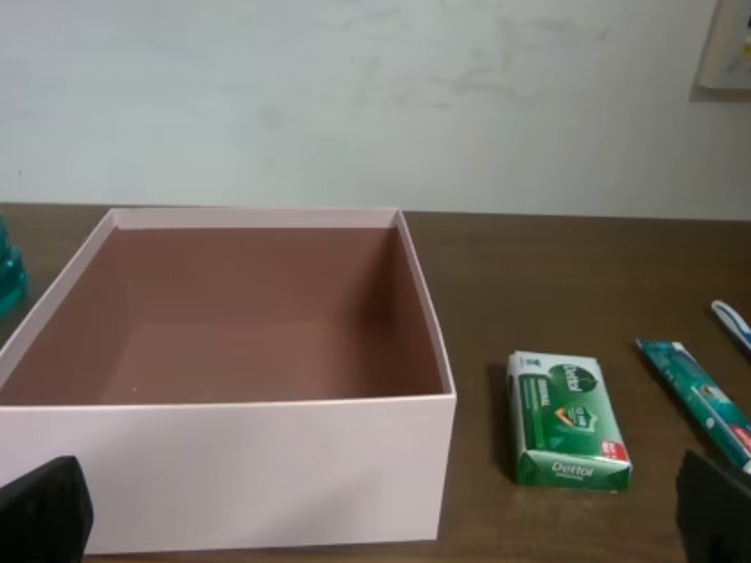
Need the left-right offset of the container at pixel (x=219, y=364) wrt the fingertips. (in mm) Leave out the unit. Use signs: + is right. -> -102
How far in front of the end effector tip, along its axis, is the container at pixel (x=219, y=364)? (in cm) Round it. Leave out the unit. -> 26
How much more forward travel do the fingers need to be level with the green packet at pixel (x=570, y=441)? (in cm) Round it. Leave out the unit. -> 17
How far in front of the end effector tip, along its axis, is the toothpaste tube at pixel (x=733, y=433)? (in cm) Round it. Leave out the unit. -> 19
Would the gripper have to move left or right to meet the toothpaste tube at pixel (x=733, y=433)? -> right
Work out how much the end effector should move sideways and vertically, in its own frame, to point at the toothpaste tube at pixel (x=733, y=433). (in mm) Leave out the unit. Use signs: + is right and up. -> (202, -141)
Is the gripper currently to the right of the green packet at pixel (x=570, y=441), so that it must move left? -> no
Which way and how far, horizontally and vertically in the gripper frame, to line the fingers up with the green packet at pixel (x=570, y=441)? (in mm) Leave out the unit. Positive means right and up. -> (105, -133)
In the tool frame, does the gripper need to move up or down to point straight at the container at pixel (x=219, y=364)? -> down
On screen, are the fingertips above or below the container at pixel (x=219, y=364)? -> below
